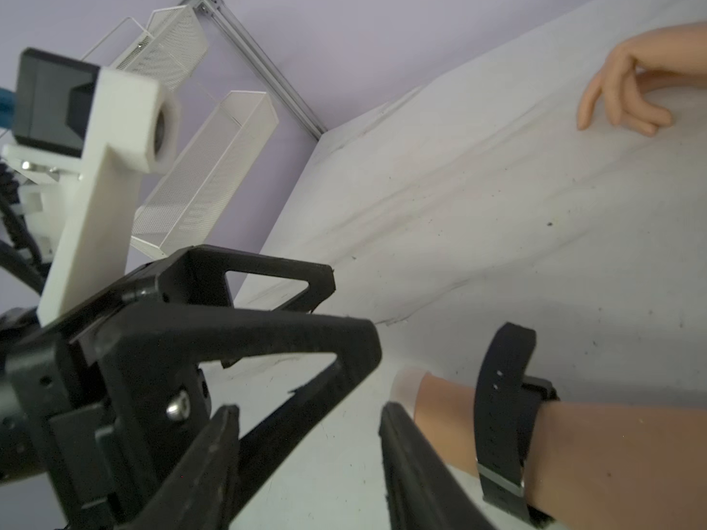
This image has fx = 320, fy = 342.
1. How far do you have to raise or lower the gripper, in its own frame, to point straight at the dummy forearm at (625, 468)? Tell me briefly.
It's 6.7 cm down in the gripper's frame.
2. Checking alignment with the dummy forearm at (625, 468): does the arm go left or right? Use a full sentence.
Relative to my fingers, the dummy forearm at (625, 468) is on my right.
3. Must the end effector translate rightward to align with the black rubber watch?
Yes
